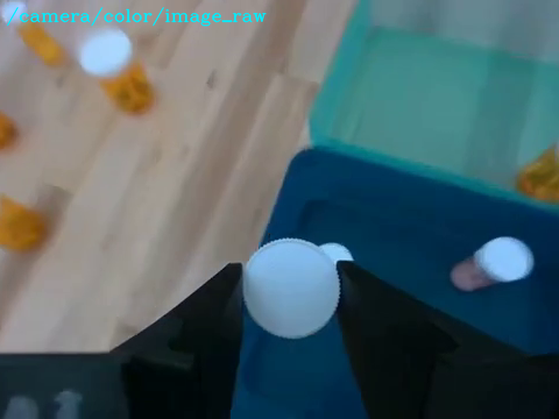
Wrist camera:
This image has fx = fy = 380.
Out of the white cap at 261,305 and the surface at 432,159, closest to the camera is the white cap at 261,305.
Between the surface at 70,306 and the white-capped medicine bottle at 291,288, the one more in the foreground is the white-capped medicine bottle at 291,288.
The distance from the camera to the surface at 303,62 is 36.0 cm.
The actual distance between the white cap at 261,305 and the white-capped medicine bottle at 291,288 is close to 0.8 cm.
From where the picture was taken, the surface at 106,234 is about 31.2 cm away.
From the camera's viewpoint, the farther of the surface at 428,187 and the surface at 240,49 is the surface at 240,49.
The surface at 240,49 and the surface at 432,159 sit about 20.7 cm from each other.
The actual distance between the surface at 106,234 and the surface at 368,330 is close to 28.3 cm.
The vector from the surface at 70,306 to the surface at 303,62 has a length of 29.8 cm.
